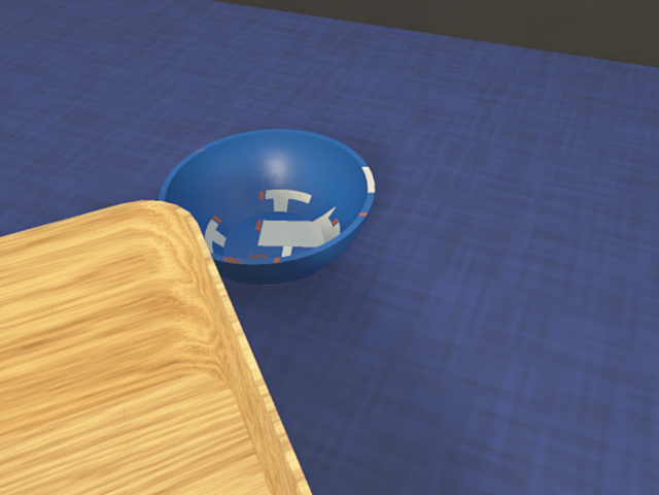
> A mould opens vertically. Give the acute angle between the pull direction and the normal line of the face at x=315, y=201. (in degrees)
48
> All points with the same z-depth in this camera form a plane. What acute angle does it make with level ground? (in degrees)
47
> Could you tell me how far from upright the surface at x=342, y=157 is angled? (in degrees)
13
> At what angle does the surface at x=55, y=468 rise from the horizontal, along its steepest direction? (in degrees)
0
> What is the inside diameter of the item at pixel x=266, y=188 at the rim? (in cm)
7.8
